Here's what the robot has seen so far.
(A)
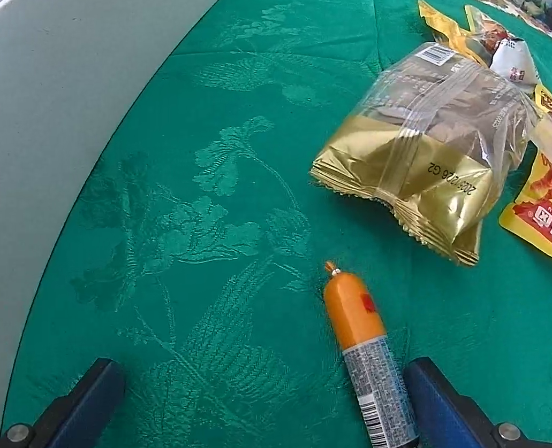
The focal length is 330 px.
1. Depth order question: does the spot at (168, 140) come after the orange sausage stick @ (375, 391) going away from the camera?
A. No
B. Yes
B
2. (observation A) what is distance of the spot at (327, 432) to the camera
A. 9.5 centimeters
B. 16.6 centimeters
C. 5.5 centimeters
A
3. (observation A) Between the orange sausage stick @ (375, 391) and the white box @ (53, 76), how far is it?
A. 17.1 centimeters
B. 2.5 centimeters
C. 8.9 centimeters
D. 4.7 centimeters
A
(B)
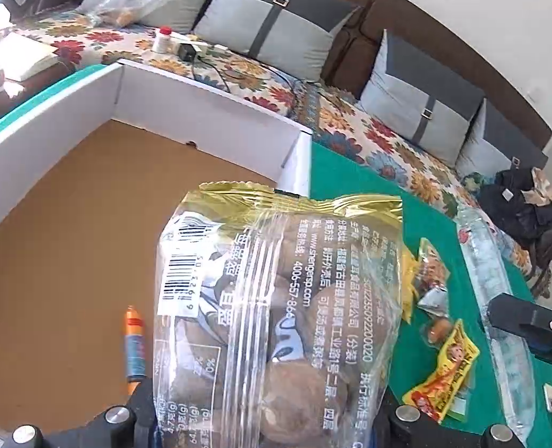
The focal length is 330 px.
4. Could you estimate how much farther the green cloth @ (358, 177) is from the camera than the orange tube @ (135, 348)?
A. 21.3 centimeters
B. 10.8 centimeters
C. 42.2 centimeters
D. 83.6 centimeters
C
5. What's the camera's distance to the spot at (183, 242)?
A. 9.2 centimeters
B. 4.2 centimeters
A
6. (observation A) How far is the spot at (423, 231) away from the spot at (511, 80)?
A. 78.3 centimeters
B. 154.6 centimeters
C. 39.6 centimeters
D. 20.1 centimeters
D
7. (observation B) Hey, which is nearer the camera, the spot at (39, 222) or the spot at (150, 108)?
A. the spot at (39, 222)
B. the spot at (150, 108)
A
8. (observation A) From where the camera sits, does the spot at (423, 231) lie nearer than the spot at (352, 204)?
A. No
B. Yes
B
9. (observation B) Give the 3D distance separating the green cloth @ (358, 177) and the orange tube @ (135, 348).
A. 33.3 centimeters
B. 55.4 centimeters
B
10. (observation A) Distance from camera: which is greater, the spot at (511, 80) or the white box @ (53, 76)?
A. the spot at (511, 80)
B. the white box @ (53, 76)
A
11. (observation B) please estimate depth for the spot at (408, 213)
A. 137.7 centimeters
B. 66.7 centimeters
B
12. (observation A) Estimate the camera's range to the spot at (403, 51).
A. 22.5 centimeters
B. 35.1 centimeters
A
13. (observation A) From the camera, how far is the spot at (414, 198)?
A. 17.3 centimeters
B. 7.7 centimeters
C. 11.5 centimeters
C
